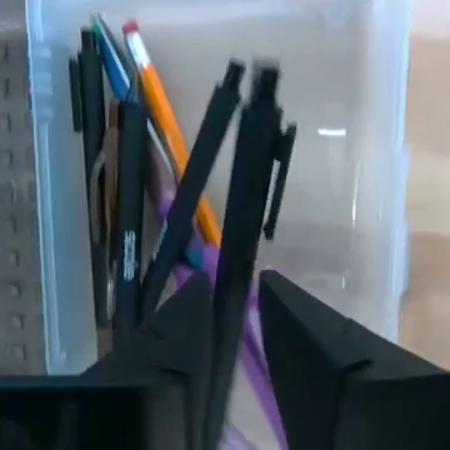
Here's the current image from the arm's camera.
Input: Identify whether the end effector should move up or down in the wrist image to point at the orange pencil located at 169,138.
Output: up
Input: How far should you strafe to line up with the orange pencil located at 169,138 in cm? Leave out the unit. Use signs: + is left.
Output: +2.6
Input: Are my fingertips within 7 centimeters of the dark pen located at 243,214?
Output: Yep.
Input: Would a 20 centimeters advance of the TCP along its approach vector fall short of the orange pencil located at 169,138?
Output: Nope.
